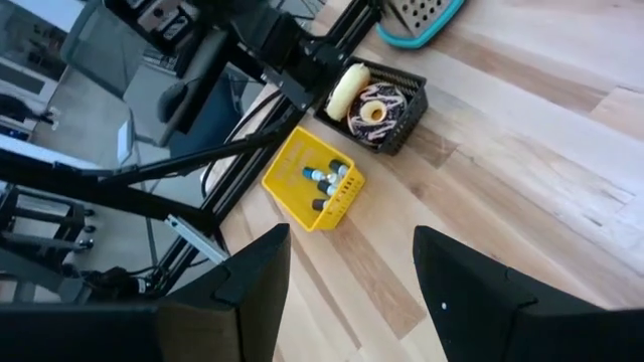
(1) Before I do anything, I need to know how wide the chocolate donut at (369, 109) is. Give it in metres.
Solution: Approx. 0.067 metres.
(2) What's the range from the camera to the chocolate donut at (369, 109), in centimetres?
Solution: Approx. 44.6 centimetres.
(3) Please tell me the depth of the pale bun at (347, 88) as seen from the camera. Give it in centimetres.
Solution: Approx. 43.9 centimetres.
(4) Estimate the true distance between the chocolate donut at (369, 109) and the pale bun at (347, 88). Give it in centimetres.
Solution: Approx. 4.0 centimetres.
